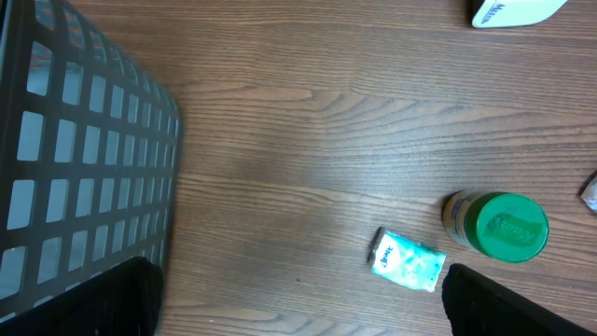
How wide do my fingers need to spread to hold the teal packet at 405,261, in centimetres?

around 5.0 cm

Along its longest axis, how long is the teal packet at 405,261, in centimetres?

around 7.7 cm

